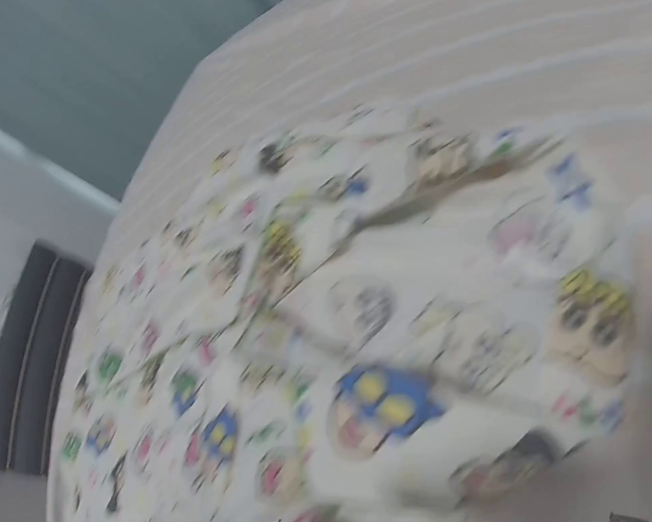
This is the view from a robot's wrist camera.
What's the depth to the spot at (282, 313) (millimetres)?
around 213 millimetres

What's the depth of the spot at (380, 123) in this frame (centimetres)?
around 23.5 centimetres

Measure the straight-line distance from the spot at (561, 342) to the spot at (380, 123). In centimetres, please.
around 18.1 centimetres

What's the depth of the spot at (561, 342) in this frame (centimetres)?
around 11.9 centimetres

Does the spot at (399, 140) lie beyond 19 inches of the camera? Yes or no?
no

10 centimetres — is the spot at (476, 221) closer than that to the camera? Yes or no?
no

